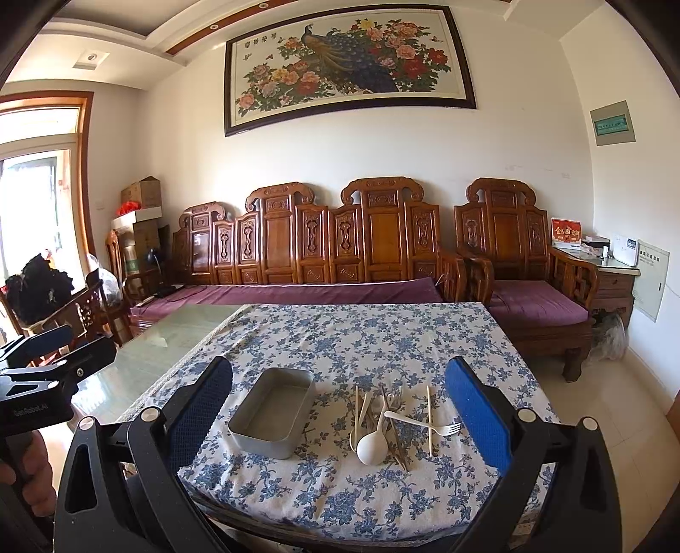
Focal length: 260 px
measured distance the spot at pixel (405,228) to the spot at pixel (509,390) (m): 1.24
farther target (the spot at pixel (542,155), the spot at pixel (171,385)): spot at pixel (542,155)
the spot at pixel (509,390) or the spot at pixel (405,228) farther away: spot at pixel (405,228)
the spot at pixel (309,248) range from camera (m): 1.69
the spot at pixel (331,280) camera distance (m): 1.68
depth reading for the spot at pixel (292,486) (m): 0.33
